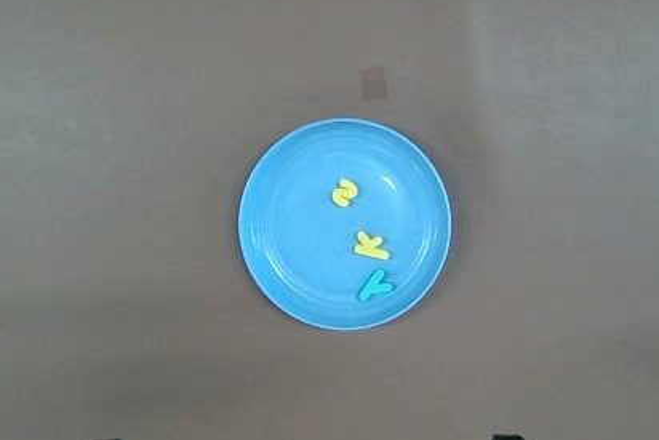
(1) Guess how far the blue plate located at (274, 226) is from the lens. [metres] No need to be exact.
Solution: ~0.59 m
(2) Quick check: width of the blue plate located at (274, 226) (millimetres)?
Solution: ~200 mm
